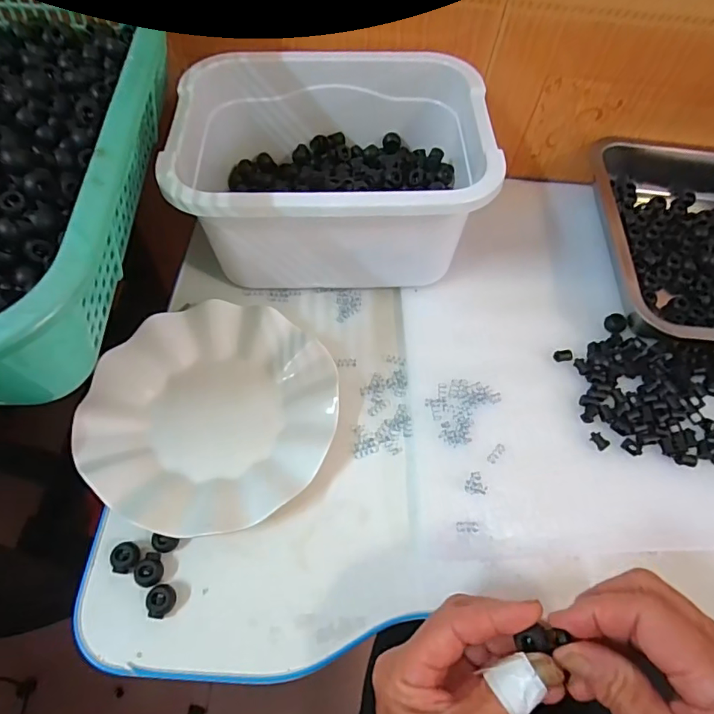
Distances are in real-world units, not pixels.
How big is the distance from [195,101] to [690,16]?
1.381ft

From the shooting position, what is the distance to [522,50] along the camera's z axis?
0.44 meters

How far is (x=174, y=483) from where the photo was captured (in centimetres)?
34.4

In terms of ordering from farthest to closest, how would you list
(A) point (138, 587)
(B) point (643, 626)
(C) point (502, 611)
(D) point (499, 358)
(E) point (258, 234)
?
1. (D) point (499, 358)
2. (E) point (258, 234)
3. (A) point (138, 587)
4. (C) point (502, 611)
5. (B) point (643, 626)

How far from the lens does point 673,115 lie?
0.48 m

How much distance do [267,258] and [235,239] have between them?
3.1cm

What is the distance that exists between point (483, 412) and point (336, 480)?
0.416 feet

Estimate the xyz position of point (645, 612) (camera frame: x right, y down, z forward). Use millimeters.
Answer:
(132, 117, 220)

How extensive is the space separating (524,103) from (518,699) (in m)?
0.49

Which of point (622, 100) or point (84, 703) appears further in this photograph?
point (84, 703)

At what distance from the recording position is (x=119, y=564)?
314 millimetres

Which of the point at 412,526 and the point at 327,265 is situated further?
the point at 327,265

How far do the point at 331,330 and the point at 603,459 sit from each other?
24.2cm

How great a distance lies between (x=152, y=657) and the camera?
29.9 centimetres

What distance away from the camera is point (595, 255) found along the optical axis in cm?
48.1

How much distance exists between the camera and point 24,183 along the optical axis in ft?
0.96

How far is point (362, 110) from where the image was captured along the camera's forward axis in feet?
1.50

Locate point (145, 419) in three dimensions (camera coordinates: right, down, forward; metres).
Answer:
(-0.163, 0.048, 0.370)

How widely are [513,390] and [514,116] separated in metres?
0.29

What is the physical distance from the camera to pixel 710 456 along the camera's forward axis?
1.224ft

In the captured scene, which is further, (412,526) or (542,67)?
(542,67)

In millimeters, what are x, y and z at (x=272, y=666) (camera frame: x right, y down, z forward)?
(-53, 192, 300)

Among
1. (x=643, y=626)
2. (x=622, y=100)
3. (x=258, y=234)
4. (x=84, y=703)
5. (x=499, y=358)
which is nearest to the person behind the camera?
(x=643, y=626)
